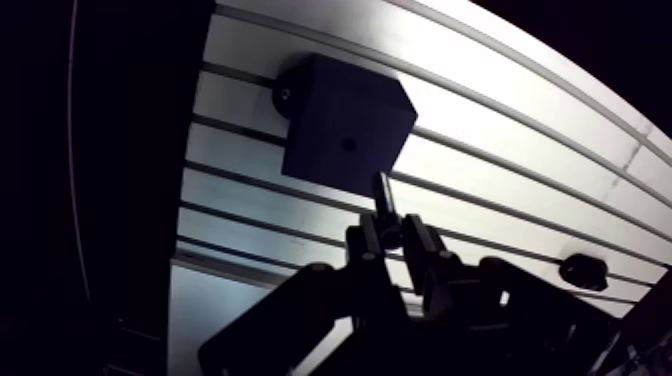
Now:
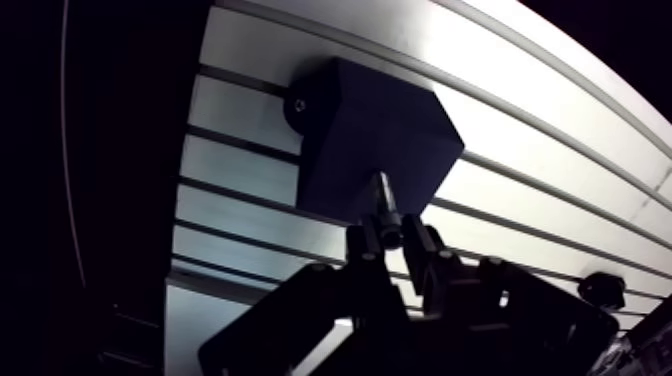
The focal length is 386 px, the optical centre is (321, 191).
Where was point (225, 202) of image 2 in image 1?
[224, 183]
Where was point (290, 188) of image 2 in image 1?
[277, 168]
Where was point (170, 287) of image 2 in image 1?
[175, 267]
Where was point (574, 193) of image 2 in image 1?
[541, 172]
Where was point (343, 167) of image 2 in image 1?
[318, 137]
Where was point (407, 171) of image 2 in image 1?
[371, 140]
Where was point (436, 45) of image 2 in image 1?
[398, 40]
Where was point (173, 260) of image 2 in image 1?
[178, 242]
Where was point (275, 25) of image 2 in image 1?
[264, 28]
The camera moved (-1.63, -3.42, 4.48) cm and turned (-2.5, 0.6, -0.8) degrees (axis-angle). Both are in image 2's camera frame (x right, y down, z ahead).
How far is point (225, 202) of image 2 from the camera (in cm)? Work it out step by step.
Same point in image 1: (224, 183)
Lens distortion: small
Corrected for the turn = (224, 183) rotated by (2.5, -0.6, 0.8) degrees = (220, 165)
Parallax in y = 165 − 202 = -37 px
Pixels from centre = 165 − 191 = -26 px
Depth = (focal length × move down − pixels from centre × move ahead) / parallax = (386 × (-3.42) − (-26) × 4.48) / (-37) = (-1320.12 − (-116.48)) / (-37) = -1203.64 / (-37) = 32.5 cm
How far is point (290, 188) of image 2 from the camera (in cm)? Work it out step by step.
Same point in image 1: (277, 168)
Lens distortion: small
Corrected for the turn = (277, 168) rotated by (2.5, -0.6, 0.8) degrees = (273, 150)
Parallax in y = 150 − 188 = -38 px
Pixels from centre = 150 − 191 = -41 px
Depth = (focal length × move down − pixels from centre × move ahead) / parallax = (386 × (-3.42) − (-41) × 4.48) / (-38) = (-1320.12 − (-183.68)) / (-38) = -1136.44 / (-38) = 29.9 cm
